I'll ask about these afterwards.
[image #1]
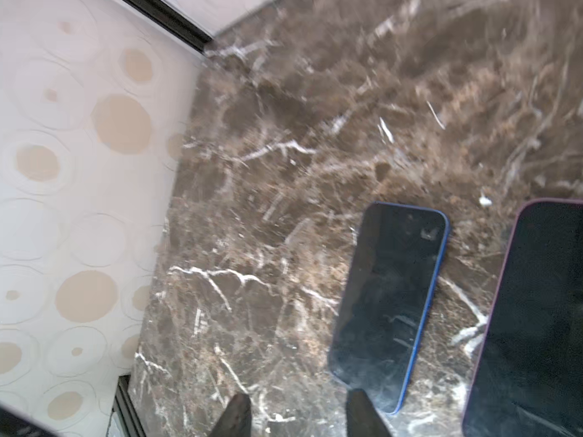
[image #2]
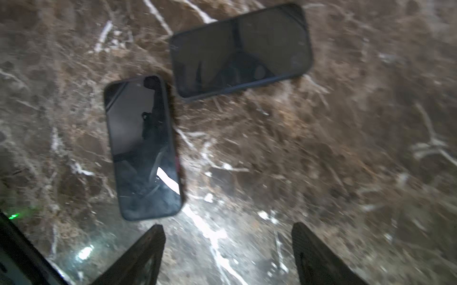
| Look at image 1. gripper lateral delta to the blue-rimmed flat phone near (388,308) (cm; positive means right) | 7.2 |
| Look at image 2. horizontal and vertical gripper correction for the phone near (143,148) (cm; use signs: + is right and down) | -9.4, 0.0 |
